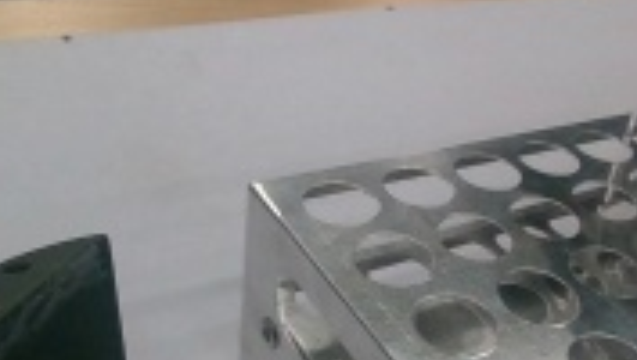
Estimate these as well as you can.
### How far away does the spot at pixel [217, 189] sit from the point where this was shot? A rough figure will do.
Roughly 32 centimetres

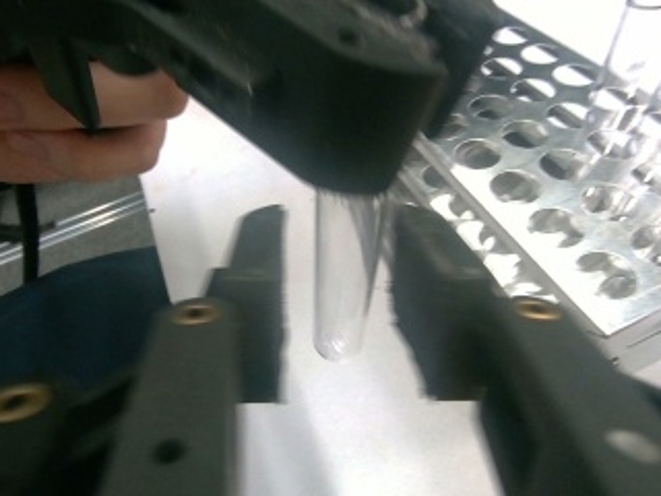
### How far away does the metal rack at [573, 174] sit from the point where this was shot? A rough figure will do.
Roughly 18 centimetres

